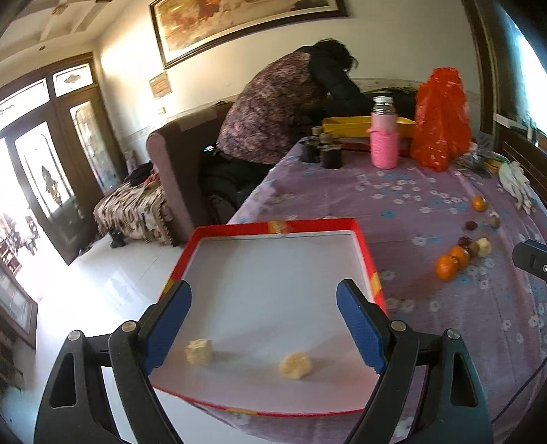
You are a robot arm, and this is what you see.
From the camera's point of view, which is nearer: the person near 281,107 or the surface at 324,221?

surface at 324,221

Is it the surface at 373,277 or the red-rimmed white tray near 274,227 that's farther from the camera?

red-rimmed white tray near 274,227

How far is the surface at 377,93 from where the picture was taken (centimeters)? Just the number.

133.9

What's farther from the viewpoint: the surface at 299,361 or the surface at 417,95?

surface at 417,95

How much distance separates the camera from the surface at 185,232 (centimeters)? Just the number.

154.6

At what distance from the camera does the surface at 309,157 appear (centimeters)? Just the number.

58.5

